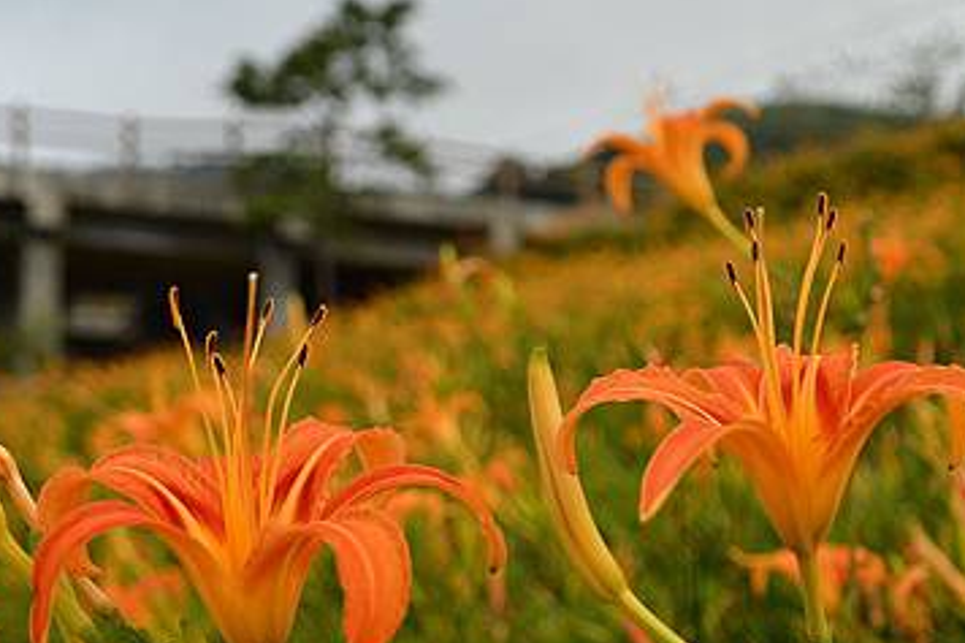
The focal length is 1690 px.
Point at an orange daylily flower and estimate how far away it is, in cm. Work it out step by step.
Location: (256, 511)
Opposite edges: (44, 500), (494, 522)
Size in pixels = sqrt((494 - 44)**2 + (522 - 500)**2) = 451 px
True size ~ 10.5 cm
Depth = focal length * true size / size in pixels = 1690 * 10.5 / 451 = 39.3 cm
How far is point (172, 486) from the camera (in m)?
0.397
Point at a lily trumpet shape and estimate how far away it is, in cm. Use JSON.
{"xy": [787, 408], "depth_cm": 41.9}
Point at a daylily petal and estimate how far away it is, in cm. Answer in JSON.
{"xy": [936, 383], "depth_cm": 38.0}
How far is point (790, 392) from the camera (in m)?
0.421
